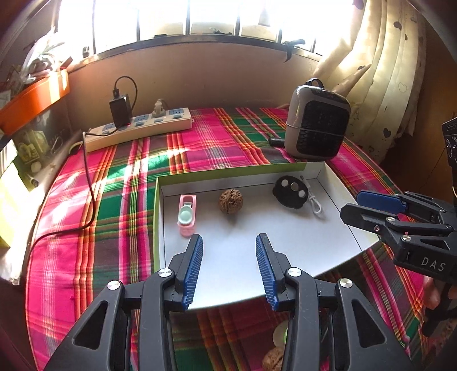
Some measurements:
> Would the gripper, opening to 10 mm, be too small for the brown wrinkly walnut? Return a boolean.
true
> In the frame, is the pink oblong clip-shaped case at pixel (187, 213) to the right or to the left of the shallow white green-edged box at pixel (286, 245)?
left
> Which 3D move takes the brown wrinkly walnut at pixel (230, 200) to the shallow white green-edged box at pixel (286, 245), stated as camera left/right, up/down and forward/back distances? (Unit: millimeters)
62 mm right, 51 mm down, 10 mm back
